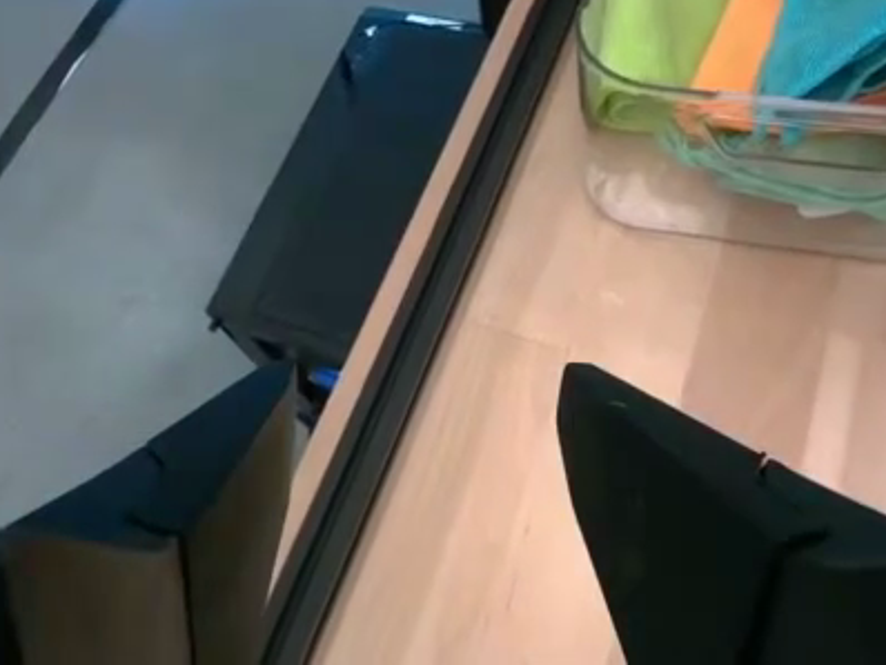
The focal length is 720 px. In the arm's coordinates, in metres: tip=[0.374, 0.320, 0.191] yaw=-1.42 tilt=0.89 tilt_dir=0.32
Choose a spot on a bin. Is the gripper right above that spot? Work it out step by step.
Bin: pixel (764, 176)
Going straight down, the gripper lands at: (498, 572)
Offset right in the image: about 0.120 m
Offset up in the image: about 0.140 m
Image right, in the arm's axes = (cos(yaw), sin(yaw)) = (cos(-1.42), sin(-1.42)) = (0.150, -0.989)
Image up, in the arm's axes = (-sin(yaw), cos(yaw)) = (0.989, 0.150)
Move = offset right * image right + offset up * image up = 0.120 * (0.150, -0.989) + 0.140 * (0.989, 0.150) = (0.156, -0.098) m
New position = tip + move = (0.374, 0.320) + (0.156, -0.098) = (0.530, 0.222) m
Length of the move = sqrt(0.156^2 + (-0.098)^2) = 0.184 m
Lined up (within 0.02 m)? 0.184 >= 0.02, so no
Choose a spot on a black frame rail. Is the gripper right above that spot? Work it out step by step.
Black frame rail: pixel (426, 310)
Going straight down, the gripper lands at: (498, 572)
Offset right in the image: about -0.021 m
Offset up in the image: about 0.105 m
Image right, in the arm's axes = (cos(yaw), sin(yaw)) = (cos(-1.42), sin(-1.42)) = (0.150, -0.989)
Image up, in the arm's axes = (-sin(yaw), cos(yaw)) = (0.989, 0.150)
Move = offset right * image right + offset up * image up = -0.021 * (0.150, -0.989) + 0.105 * (0.989, 0.150) = (0.101, 0.037) m
New position = tip + move = (0.374, 0.320) + (0.101, 0.037) = (0.475, 0.357) m
Length of the move = sqrt(0.101^2 + 0.037^2) = 0.108 m
Lined up (within 0.02 m)? 0.108 >= 0.02, so no
